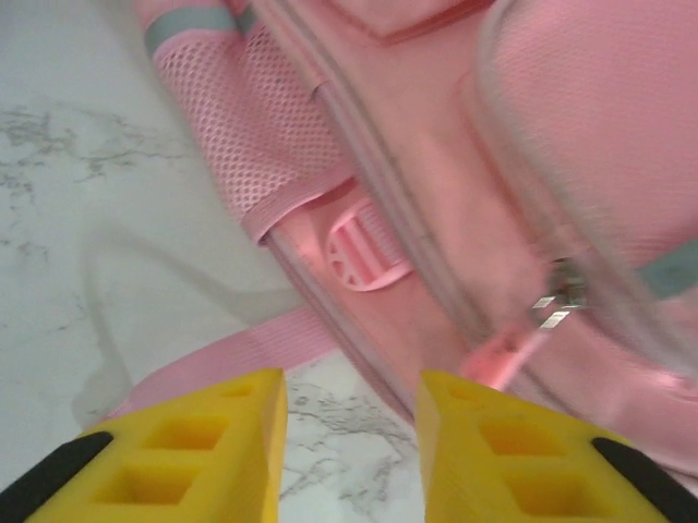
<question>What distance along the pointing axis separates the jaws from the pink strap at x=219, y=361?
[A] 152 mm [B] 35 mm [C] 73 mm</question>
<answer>C</answer>
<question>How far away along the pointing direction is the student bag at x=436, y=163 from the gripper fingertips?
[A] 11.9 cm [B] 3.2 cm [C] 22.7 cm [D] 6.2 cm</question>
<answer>D</answer>
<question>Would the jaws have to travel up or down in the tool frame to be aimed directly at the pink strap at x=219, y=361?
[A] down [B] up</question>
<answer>A</answer>
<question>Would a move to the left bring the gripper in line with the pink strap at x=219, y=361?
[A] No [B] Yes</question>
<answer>B</answer>
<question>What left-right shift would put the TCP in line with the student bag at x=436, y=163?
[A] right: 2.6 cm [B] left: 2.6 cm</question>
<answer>A</answer>
